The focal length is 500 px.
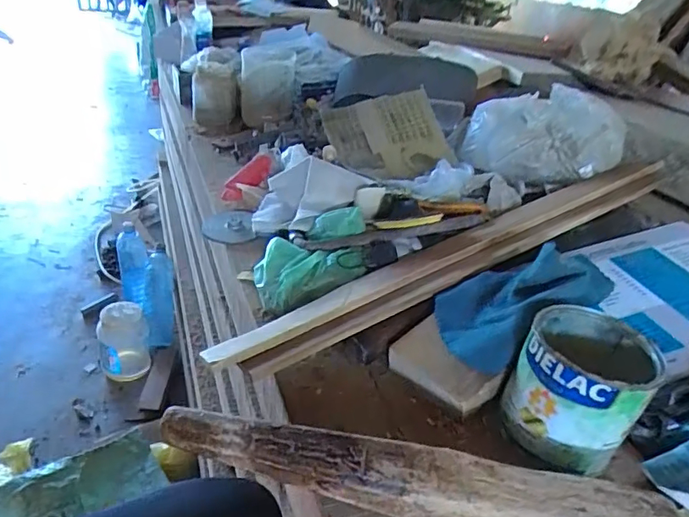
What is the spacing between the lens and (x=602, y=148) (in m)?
0.846

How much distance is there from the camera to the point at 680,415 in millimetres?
498

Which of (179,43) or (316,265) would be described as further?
(179,43)

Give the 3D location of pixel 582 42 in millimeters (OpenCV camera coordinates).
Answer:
(651, -594, 1454)

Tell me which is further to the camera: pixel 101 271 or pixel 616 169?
pixel 101 271

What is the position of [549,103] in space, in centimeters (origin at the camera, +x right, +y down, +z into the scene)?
(34.6, -26.3, 89.2)

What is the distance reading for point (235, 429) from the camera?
390 millimetres

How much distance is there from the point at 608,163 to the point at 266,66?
72.4 centimetres

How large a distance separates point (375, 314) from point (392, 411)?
103mm

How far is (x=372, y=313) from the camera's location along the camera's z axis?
0.541m

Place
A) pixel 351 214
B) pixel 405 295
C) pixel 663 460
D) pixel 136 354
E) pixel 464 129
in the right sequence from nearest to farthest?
pixel 663 460 < pixel 405 295 < pixel 351 214 < pixel 464 129 < pixel 136 354

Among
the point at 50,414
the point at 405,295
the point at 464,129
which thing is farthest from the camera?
the point at 50,414

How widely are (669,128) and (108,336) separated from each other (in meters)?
1.485

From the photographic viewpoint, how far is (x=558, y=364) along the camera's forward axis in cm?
41.1

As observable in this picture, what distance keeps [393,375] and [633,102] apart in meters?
1.172

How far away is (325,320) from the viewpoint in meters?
0.528

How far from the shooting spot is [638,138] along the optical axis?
1.228m

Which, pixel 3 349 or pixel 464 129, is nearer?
pixel 464 129

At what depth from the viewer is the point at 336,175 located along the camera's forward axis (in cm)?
75.1

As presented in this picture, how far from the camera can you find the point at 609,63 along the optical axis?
1387mm

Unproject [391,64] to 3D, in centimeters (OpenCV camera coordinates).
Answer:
(9.8, -41.7, 109.8)

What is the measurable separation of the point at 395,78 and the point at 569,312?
2.527 feet

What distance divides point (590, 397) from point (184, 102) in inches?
52.44
